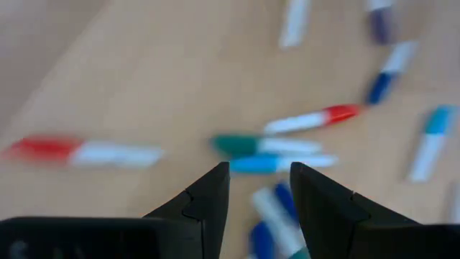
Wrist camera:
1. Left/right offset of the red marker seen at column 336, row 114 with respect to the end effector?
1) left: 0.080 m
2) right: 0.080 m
2) right: 0.080 m
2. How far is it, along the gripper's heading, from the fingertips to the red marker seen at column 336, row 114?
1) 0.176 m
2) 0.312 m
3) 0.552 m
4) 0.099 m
4) 0.099 m
